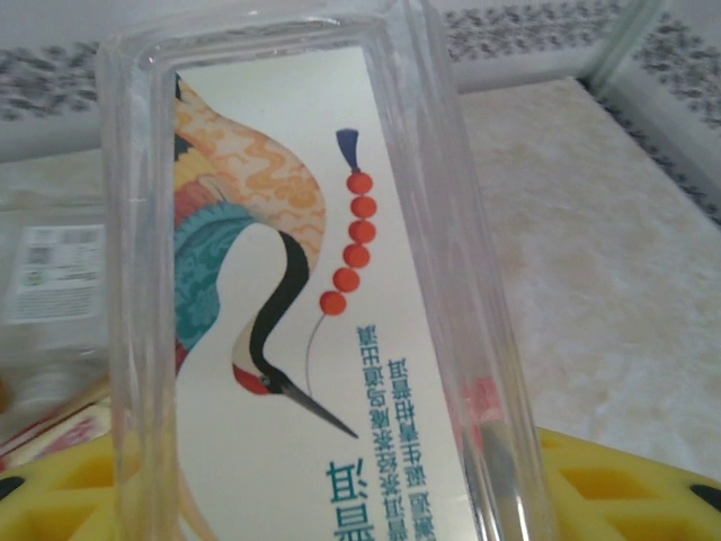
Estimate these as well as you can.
Of the spot at pixel (613, 263) and the spot at pixel (612, 441), the camera is farther from the spot at pixel (613, 263).
The camera is separated from the spot at pixel (44, 375) by 302 mm.
The picture puts the spot at pixel (701, 435) at a depth of 393 mm.
Comparing the spot at pixel (56, 433) and the spot at pixel (190, 476), the smaller distance from the camera belongs to the spot at pixel (190, 476).
In this image, the depth of the spot at pixel (610, 292) is roughly 465 mm.
